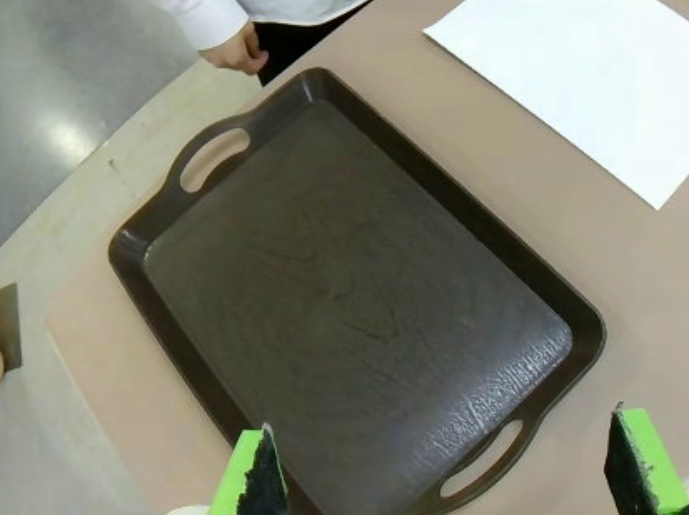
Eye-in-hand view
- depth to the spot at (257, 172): 0.6 meters
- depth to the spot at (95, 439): 1.5 meters
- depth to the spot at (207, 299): 0.6 meters
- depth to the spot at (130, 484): 1.4 meters
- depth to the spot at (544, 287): 0.5 meters
